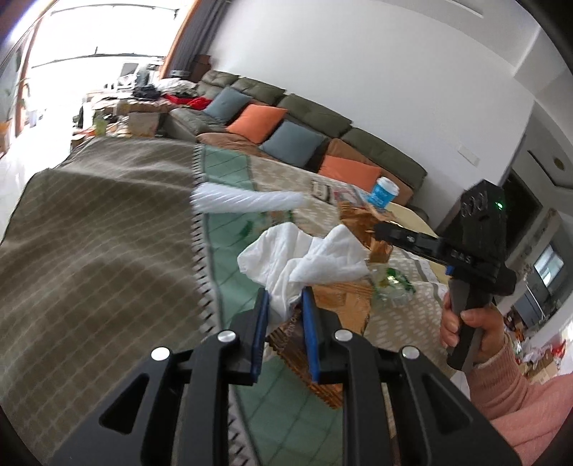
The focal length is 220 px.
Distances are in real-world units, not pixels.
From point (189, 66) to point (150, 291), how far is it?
3.55m

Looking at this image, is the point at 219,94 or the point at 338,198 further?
the point at 219,94

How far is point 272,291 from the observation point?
0.11 metres

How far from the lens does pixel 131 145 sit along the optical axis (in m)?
0.23

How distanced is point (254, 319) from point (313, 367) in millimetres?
33

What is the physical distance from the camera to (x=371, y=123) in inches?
58.20

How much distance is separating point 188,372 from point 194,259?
104mm

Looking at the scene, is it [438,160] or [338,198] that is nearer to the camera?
[338,198]

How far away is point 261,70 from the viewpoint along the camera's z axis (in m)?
1.92

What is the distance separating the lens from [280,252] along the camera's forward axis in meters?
0.12

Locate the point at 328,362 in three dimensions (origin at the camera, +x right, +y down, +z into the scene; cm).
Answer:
(1.4, 4.2, 6.6)

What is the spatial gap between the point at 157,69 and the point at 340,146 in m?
3.35

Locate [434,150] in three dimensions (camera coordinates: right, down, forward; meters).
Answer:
(1.089, -0.647, 1.264)

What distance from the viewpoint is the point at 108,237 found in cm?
11.9

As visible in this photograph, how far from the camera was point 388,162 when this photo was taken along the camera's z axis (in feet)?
4.47

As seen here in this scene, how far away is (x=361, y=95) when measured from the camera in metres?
1.45

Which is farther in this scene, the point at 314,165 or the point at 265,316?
the point at 314,165
